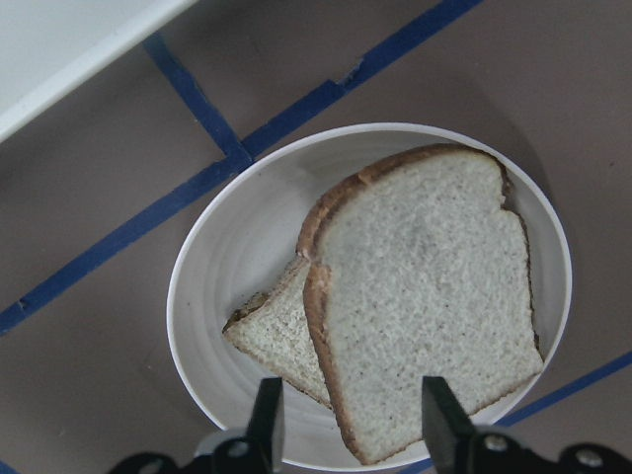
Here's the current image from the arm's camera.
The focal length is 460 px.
**Question:** Is the bread at (x=418, y=290) beyond where the jaws end up after a 6 centimetres advance along their pointing direction? Reply YES or NO.
**Answer:** NO

**Question:** pointing line of jaws within 2.3 centimetres of the bread at (x=418, y=290)
Reply YES or NO.
**Answer:** NO

**Question:** To grab the plate at (x=238, y=247), do I steer left or right?
**Answer:** Left

**Question:** how far do the fingers have to go forward to get to the plate at (x=238, y=247)
**Answer:** 6.7 centimetres

**Question:** What vertical correction in the tool frame aligns the tool tip with the plate at (x=238, y=247)?
**Answer:** 4.6 centimetres up

